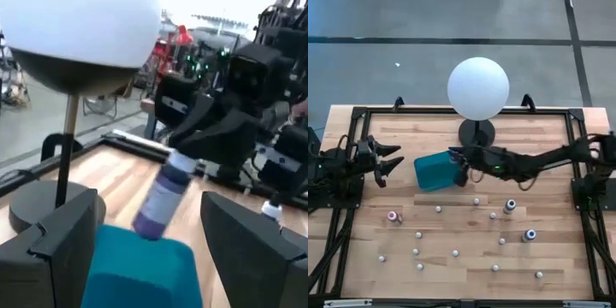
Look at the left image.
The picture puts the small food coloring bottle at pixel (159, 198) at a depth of 274 mm.
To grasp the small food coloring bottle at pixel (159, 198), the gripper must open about 32 mm.
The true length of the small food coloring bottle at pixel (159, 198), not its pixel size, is 95 mm.
